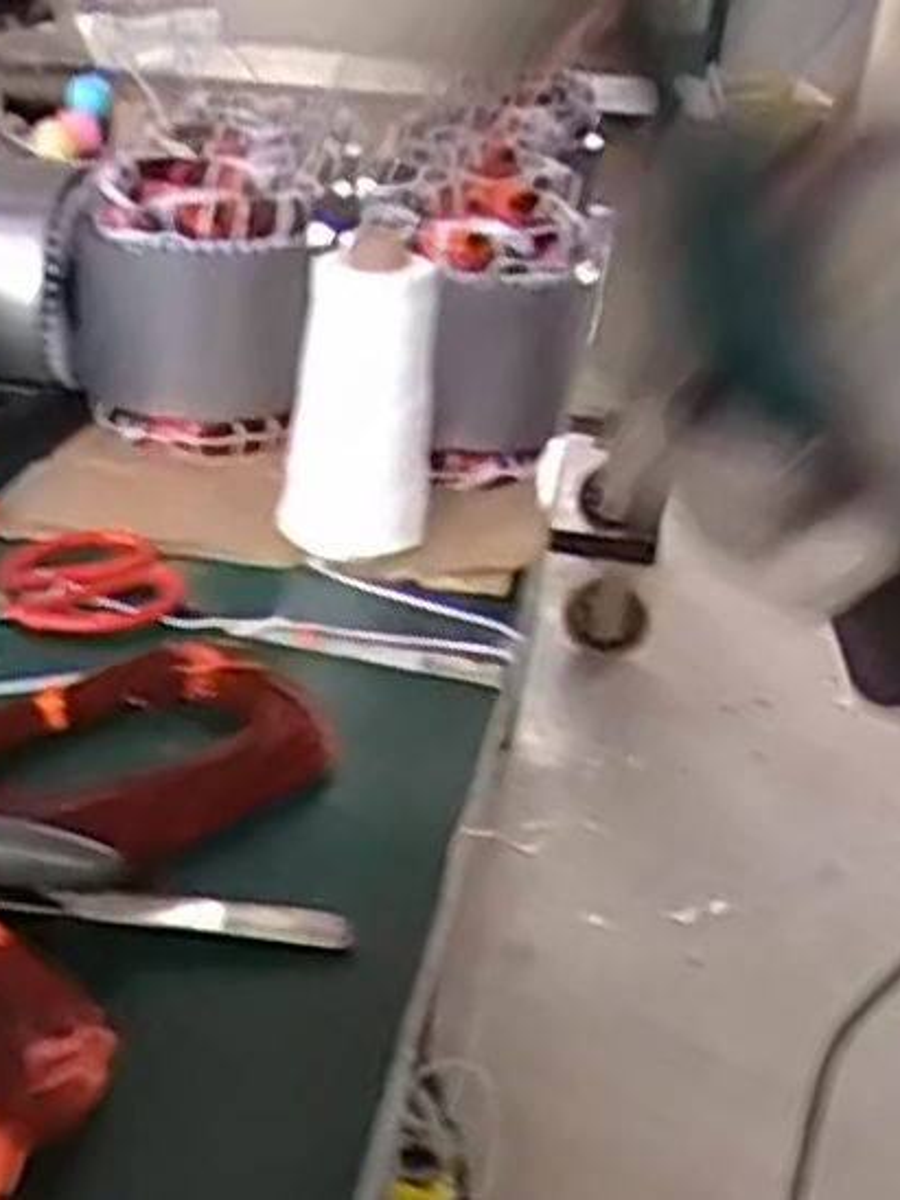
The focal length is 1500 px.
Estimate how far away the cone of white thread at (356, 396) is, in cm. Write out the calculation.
Edges: (390, 230), (342, 563)
Real span ≈ 18.0 cm
Span in the image = sqrt((390 - 342)^2 + (563 - 230)^2) = 336 px
Depth = focal length * real span / span in the image = 1500 * 18.0 / 336 = 80.4 cm
